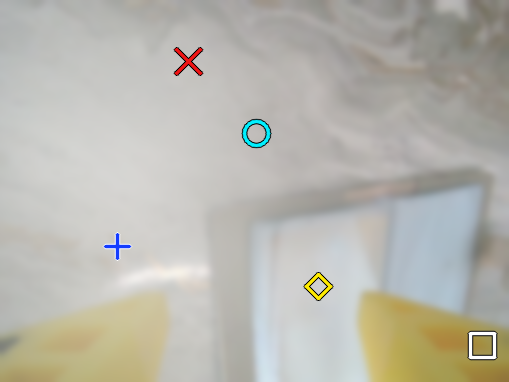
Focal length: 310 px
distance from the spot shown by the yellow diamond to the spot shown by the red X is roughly 10.8 cm
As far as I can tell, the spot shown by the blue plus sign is 10.8 cm from the camera.
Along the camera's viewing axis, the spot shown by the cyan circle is 11.8 cm out.
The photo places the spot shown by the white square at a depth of 6.2 cm.
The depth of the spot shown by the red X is 10.3 cm.
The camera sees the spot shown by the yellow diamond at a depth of 14.2 cm.
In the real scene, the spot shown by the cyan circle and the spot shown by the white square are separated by 9.0 cm, point to point.
